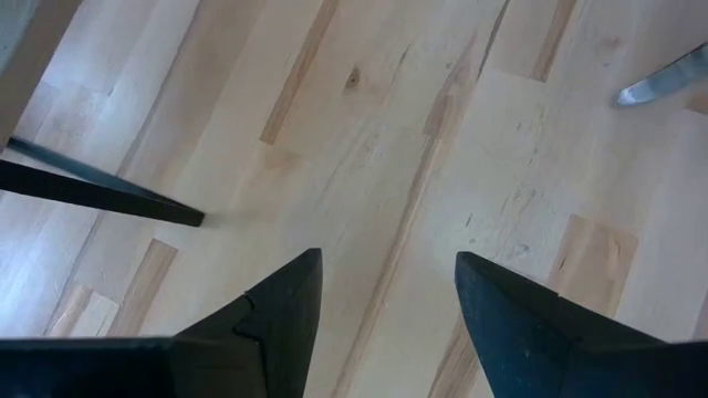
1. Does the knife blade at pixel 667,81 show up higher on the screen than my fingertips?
yes
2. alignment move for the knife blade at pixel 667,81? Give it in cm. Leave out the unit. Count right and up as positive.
[+19.6, +5.1]
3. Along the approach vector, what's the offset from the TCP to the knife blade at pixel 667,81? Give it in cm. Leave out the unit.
15.3
